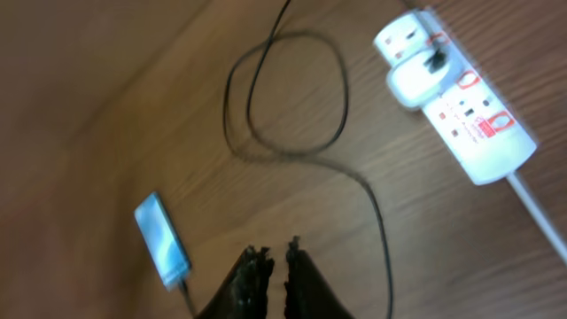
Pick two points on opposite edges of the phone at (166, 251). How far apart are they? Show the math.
True size ≈ 16.3 cm
Edge pixels: (143, 201), (180, 280)
Apparent size = √((180 − 143)² + (280 − 201)²) = 87 px
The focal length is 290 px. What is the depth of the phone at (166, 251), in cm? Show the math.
Depth = focal length × true size ÷ apparent size = 290 × 16.3 ÷ 87 = 54.3 cm
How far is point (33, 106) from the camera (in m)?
0.552
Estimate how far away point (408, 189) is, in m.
0.344
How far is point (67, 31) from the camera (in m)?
0.451
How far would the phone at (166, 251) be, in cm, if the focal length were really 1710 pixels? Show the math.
Depth = focal length × true size ÷ apparent size = 1710 × 16.3 ÷ 87 = 320.4 cm
